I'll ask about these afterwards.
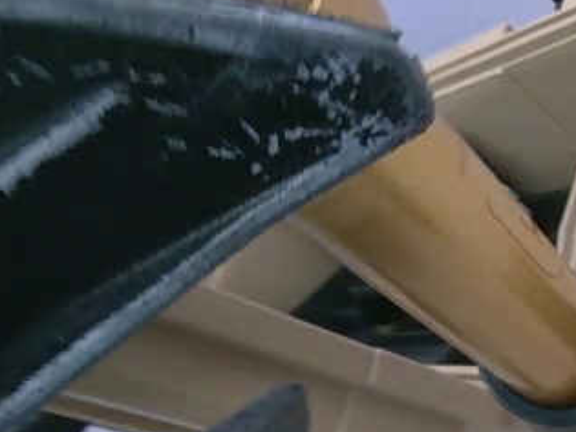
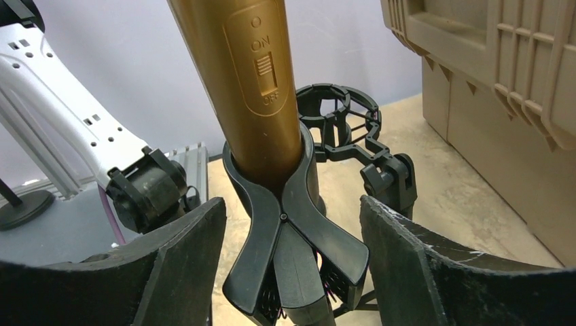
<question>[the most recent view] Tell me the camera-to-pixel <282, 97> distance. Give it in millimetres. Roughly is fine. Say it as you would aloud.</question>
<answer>one hundred four millimetres</answer>
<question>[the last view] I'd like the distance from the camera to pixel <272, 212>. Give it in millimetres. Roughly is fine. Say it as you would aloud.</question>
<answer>one hundred eighteen millimetres</answer>
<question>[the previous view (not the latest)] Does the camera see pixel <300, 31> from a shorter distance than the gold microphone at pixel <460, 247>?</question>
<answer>yes</answer>
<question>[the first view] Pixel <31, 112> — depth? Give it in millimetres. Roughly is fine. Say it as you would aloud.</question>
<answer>one hundred millimetres</answer>
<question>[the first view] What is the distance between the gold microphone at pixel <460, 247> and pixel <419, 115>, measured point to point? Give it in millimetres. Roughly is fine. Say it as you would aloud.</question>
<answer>fifty-one millimetres</answer>
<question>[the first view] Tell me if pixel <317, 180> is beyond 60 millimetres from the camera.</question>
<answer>yes</answer>
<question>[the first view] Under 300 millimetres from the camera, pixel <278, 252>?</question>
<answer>no</answer>
